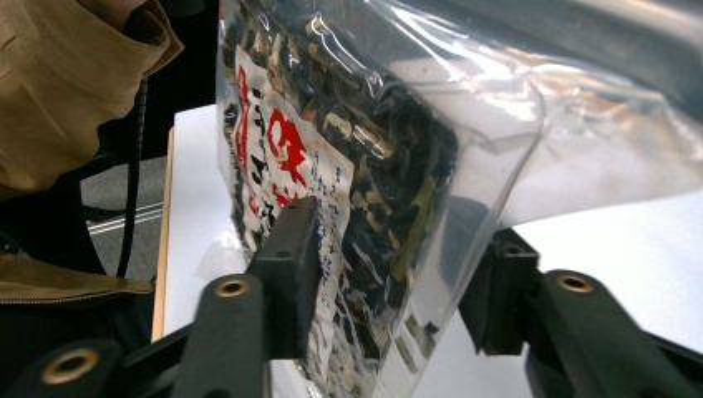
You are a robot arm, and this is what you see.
The estimated depth of the spot at pixel (289, 219) from the camera is nine centimetres.
The estimated depth of the spot at pixel (42, 335) from the camera is thirty centimetres.
The estimated depth of the spot at pixel (141, 365) from the camera is six centimetres.
The estimated depth of the spot at pixel (113, 325) from the camera is thirty-six centimetres.
The estimated depth of the spot at pixel (100, 63) from the camera is twenty-eight centimetres.
